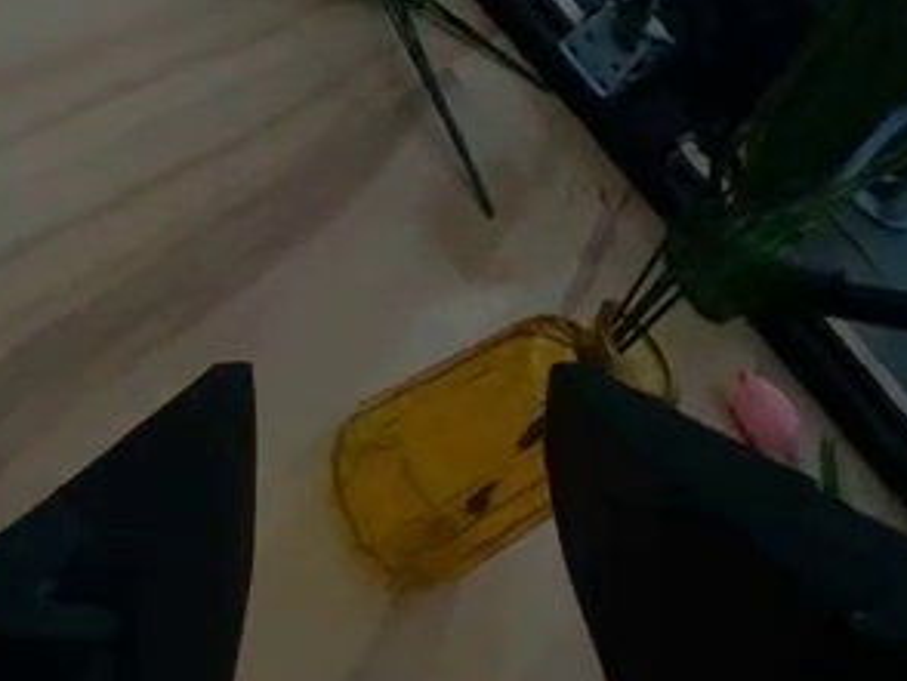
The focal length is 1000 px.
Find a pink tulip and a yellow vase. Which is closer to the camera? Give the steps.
Pink tulip: at (760, 408), depth ≈ 57.8 cm
Yellow vase: at (439, 457), depth ≈ 31.9 cm
Compare the depths: 31.9 < 57.8
Closer to the camera: yellow vase
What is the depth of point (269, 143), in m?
0.434
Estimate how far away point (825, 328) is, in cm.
70.8
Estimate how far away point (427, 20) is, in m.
0.626
